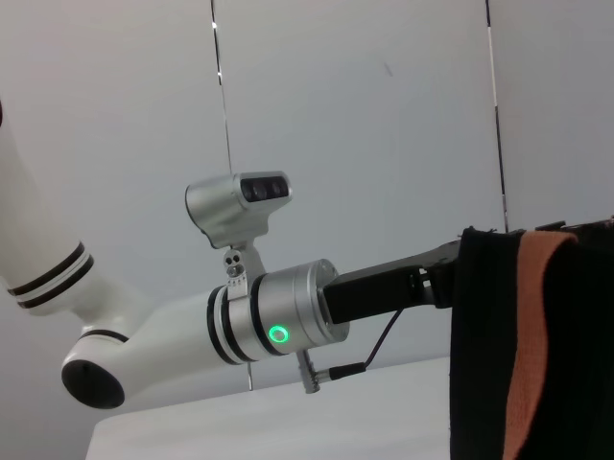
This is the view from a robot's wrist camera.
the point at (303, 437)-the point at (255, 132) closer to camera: point at (303, 437)
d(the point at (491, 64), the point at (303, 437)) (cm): 60.6
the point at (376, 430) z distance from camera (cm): 60.6
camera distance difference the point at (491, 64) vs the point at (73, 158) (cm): 11.6
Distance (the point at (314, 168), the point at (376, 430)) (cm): 37.8
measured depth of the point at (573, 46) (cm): 73.0
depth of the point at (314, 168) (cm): 82.9
